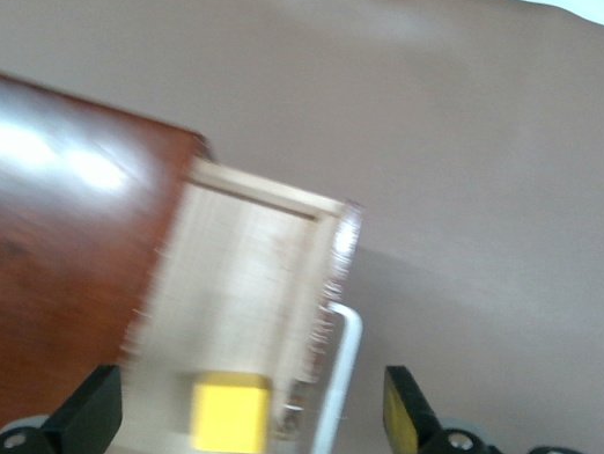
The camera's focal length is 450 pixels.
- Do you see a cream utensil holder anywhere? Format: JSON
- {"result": false}
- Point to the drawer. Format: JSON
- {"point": [242, 283]}
